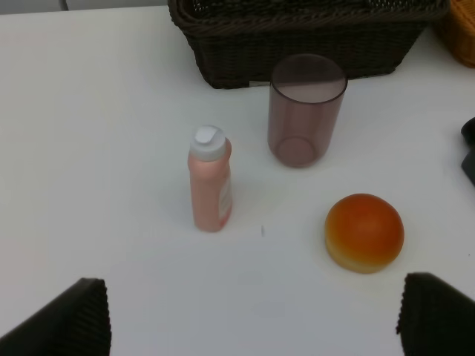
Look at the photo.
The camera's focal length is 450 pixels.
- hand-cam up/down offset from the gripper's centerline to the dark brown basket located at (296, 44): Up by 2.0 centimetres.
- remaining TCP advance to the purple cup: 27.7 centimetres.
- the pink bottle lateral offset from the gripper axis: Left by 2.6 centimetres.
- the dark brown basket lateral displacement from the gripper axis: Right by 5.8 centimetres.
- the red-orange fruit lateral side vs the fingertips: Right.
